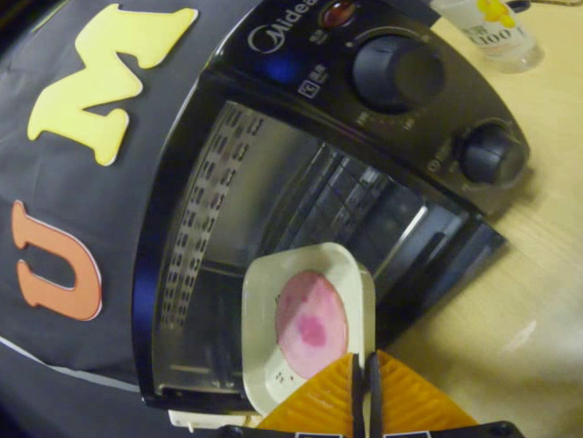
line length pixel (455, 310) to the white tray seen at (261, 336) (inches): 6.0
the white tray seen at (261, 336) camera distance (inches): 8.3
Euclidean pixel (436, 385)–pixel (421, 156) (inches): 7.3
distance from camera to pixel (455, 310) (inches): 6.7
